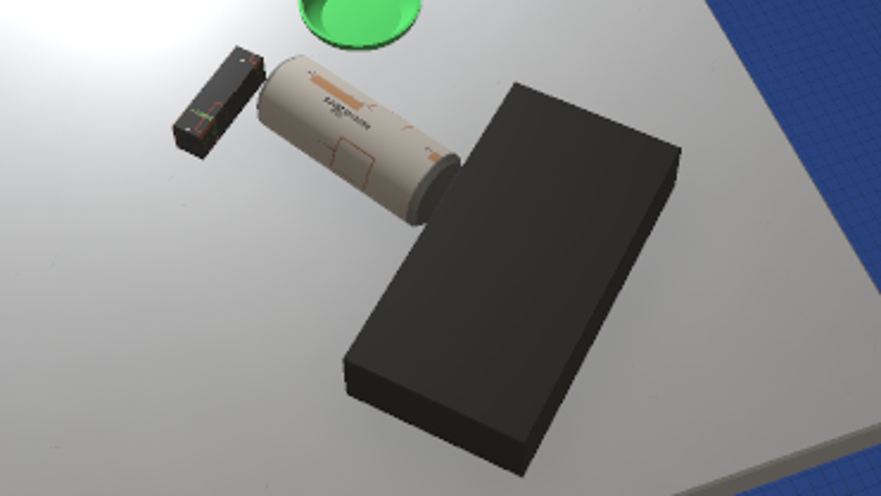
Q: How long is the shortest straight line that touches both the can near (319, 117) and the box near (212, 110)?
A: about 2.1 centimetres
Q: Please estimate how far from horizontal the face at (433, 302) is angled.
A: about 0 deg
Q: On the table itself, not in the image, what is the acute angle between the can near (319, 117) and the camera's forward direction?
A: about 50 deg
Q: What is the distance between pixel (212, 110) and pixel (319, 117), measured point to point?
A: about 8.0 centimetres
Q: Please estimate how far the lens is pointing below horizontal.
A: about 58 deg
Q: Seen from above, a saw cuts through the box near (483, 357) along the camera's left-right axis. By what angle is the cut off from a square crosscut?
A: about 28 deg
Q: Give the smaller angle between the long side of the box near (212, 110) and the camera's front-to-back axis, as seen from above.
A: about 30 deg
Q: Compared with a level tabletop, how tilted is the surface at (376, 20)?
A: about 0 deg
